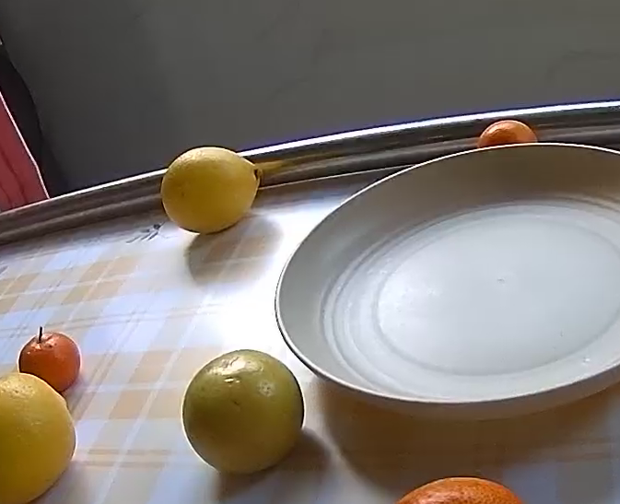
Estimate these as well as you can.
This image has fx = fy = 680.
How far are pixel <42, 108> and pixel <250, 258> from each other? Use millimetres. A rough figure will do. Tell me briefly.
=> Somewhere around 1531 mm.
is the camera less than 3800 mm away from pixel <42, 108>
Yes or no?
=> Yes
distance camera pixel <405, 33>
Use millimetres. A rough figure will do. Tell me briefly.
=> 1380 mm.
